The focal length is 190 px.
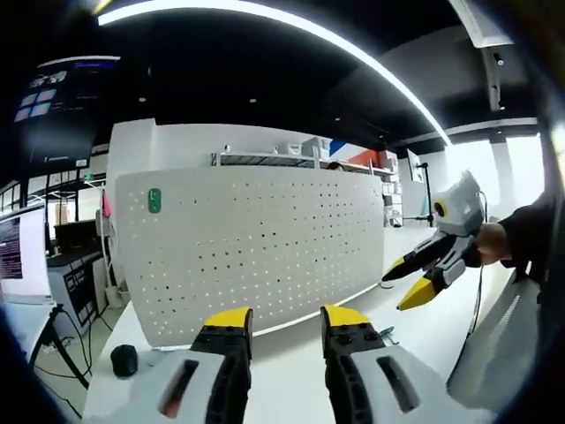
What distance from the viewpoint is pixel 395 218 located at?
4.007m

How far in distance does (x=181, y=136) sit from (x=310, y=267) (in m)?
3.004

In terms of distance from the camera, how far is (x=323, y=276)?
0.445 meters

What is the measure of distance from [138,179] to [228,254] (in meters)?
0.228

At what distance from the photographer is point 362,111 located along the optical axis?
2891mm

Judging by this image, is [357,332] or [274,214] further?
[274,214]

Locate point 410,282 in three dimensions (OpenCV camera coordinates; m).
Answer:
(0.435, 0.217, 0.512)

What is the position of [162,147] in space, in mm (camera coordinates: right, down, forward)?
(-1900, -1118, 2317)

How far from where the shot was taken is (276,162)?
2808 mm

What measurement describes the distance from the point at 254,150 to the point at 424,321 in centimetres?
314.7

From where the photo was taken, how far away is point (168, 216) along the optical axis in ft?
0.947

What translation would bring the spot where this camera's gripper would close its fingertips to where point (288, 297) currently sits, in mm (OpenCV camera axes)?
(12, 127, 276)

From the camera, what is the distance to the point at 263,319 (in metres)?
0.373

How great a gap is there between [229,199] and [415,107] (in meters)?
4.240

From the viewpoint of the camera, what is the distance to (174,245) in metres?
0.294

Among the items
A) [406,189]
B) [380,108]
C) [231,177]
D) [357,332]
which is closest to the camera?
[357,332]

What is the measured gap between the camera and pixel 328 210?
0.448 m

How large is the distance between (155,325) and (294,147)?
2.840 metres

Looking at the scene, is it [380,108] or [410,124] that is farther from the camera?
[410,124]

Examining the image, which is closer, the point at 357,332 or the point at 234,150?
the point at 357,332

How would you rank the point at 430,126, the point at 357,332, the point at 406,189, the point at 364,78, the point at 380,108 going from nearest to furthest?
the point at 357,332 → the point at 364,78 → the point at 380,108 → the point at 430,126 → the point at 406,189

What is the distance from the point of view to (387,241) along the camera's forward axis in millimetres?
1175

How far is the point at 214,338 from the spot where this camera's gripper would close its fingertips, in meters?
0.065

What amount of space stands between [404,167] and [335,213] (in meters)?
5.776

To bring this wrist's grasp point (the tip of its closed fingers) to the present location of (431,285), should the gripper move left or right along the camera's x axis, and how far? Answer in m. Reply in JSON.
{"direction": "right", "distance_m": 0.181}

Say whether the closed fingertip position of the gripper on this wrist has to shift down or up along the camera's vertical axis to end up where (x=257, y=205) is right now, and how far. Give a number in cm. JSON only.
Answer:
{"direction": "up", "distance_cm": 7.8}

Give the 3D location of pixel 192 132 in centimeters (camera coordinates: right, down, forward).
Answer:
(-148.7, -139.3, 251.5)
